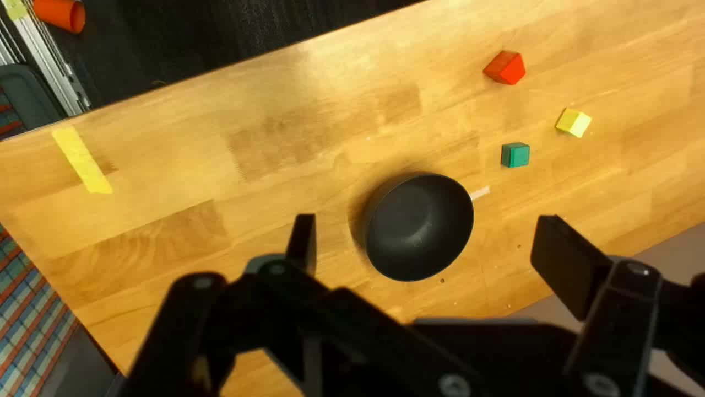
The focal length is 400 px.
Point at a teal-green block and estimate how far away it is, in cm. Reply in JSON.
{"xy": [515, 150], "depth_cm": 65.0}
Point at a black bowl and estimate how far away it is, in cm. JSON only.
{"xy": [419, 214], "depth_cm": 66.0}
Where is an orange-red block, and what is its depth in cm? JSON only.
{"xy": [505, 69], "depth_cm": 58.0}
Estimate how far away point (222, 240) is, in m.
0.585
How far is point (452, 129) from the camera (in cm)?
62.1
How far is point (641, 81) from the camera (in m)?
0.704
